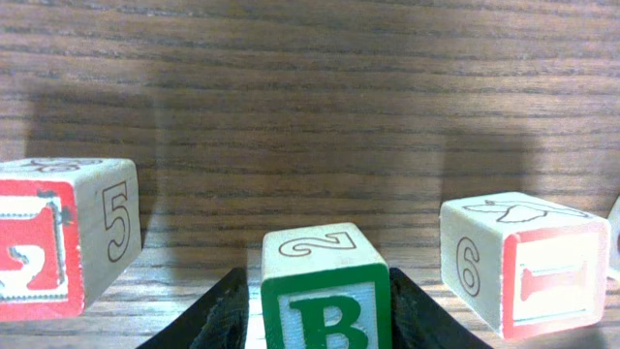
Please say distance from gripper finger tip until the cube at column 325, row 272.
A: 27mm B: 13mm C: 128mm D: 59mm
A: 27mm
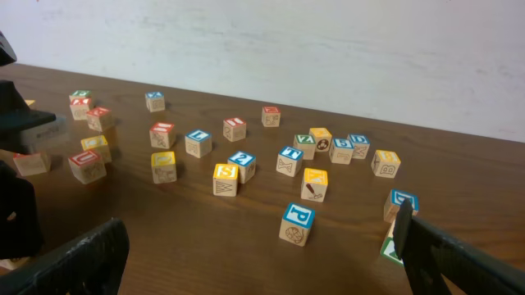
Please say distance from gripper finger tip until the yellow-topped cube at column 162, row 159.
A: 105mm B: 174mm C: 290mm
C: 290mm
